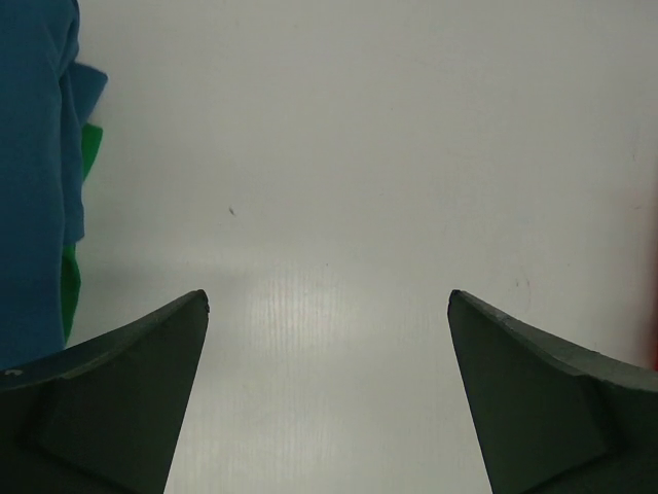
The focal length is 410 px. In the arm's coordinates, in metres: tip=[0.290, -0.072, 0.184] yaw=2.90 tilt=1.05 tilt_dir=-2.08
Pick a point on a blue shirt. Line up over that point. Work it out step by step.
Blue shirt: pixel (36, 155)
Spot straight below the gripper: (229, 306)
Offset right in the picture ≈ -0.113 m
Offset up in the picture ≈ 0.077 m
Picture right, in the arm's axes = (cos(yaw), sin(yaw)) = (cos(2.90), sin(2.90)) = (-0.971, 0.239)
Picture up, in the arm's axes = (-sin(yaw), cos(yaw)) = (-0.239, -0.971)
Move = offset right * picture right + offset up * picture up = -0.113 * (-0.971, 0.239) + 0.077 * (-0.239, -0.971) = (0.091, -0.102) m
Goal = tip + move = (0.290, -0.072) + (0.091, -0.102) = (0.381, -0.174) m
Distance to move = sqrt(0.091^2 + (-0.102)^2) = 0.137 m
Lined up before the move (within 0.02 m)? 0.137 >= 0.02, so no
